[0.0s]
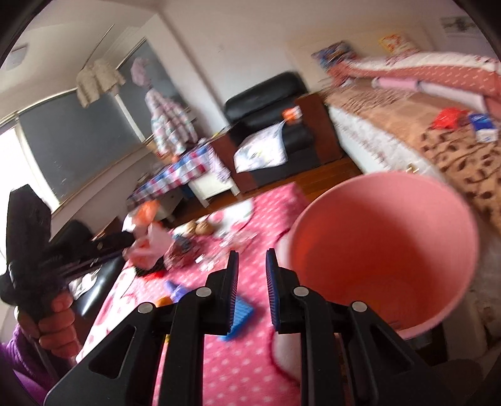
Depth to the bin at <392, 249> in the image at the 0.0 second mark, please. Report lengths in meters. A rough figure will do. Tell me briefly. Approximately 0.3 m.
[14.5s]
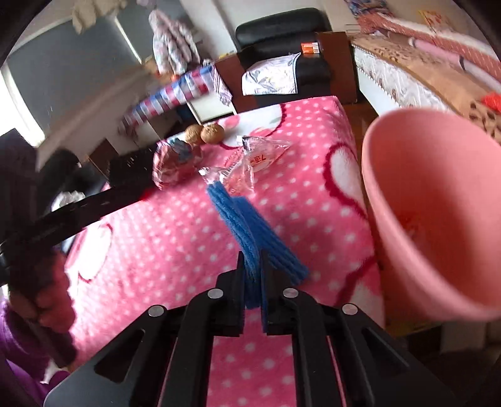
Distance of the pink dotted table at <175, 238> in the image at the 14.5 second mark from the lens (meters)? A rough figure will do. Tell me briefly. 0.2 m or so.
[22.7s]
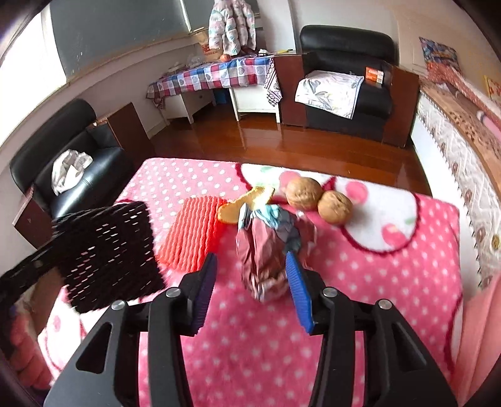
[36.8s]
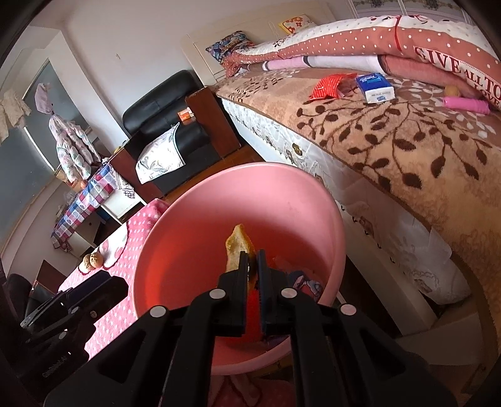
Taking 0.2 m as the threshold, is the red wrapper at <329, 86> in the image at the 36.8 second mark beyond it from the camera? yes
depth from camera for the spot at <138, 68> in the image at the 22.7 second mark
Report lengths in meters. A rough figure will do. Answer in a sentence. Its depth is about 1.2 m.
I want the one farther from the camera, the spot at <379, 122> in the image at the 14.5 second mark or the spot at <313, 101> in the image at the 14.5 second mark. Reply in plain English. Probably the spot at <313, 101> in the image at the 14.5 second mark.
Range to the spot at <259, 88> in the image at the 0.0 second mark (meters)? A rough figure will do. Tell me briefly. Close to 1.6 m.
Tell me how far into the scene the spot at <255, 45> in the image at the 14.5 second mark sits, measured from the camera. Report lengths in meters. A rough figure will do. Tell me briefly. Close to 1.2 m.
